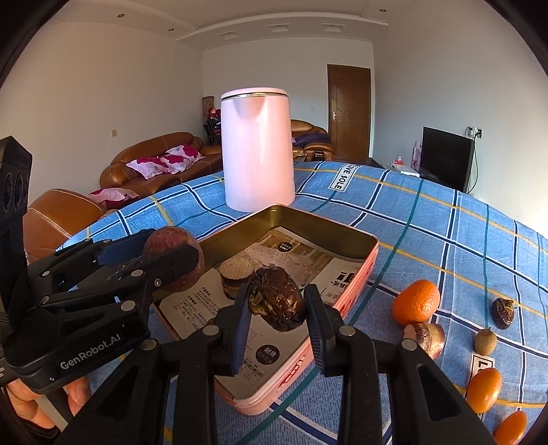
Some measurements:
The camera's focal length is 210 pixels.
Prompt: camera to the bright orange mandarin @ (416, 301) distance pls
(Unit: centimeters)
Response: 13.9 cm.

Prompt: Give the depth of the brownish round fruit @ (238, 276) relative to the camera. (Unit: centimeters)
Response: 18.7 cm.

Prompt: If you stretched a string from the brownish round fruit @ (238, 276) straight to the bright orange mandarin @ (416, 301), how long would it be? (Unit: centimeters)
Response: 15.8 cm.

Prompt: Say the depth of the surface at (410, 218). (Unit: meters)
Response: 0.304 m.

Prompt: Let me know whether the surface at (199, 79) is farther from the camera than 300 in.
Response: No.

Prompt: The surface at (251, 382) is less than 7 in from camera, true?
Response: Yes.

